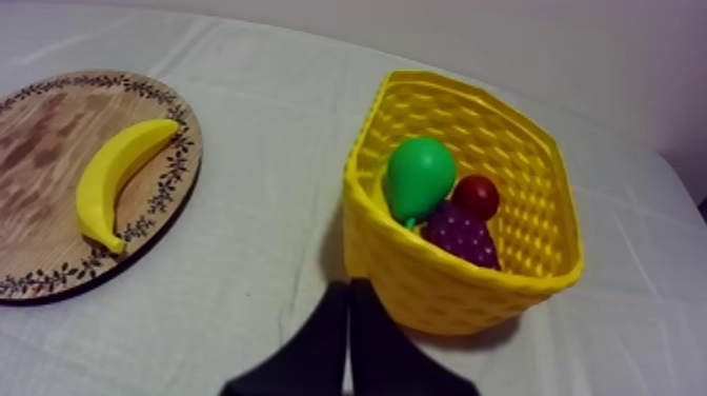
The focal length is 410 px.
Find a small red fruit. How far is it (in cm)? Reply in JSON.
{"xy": [475, 197], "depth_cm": 36.8}
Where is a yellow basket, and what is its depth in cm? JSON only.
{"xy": [445, 296], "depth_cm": 24.1}
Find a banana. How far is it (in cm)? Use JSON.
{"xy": [138, 142], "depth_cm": 31.1}
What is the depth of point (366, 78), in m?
0.540
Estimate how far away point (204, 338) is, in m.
0.251
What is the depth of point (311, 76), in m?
0.510
